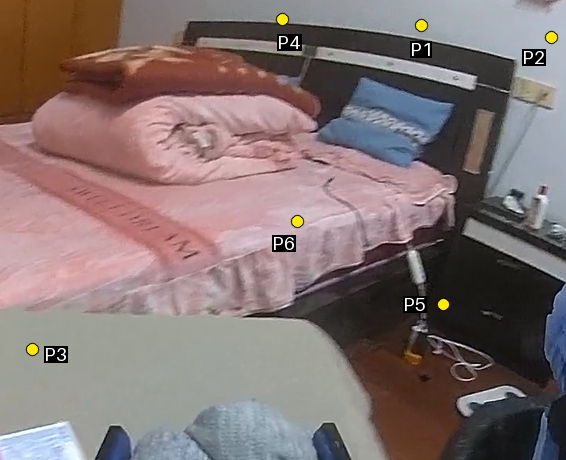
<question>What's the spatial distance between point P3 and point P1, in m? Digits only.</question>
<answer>2.0</answer>
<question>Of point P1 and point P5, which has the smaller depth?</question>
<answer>point P5</answer>
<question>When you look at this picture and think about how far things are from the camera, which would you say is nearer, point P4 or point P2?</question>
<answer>point P2</answer>
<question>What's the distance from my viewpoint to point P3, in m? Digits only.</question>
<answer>0.4</answer>
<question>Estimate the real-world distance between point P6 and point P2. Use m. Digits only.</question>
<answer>1.3</answer>
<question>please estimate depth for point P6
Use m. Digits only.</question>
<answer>1.1</answer>
